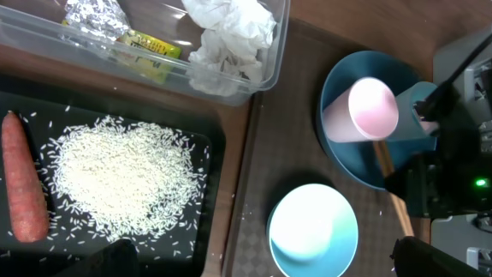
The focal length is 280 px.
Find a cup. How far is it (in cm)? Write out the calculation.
Location: (361, 114)
Opposite edges: (323, 112), (397, 107)
Span in the image = √((397 - 323)² + (112 - 107)²) = 74 px
True span ≈ 9.1 cm
Distance = focal length · true span / span in the image = 280 · 9.1 / 74 = 34.4 cm
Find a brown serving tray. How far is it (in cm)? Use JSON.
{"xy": [287, 163], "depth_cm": 38.5}
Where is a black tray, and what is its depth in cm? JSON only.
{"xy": [19, 95], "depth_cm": 29.7}
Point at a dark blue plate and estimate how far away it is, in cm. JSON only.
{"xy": [375, 64], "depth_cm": 41.3}
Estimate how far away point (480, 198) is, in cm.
24.1
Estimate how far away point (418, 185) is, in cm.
27.3
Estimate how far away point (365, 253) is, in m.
0.403
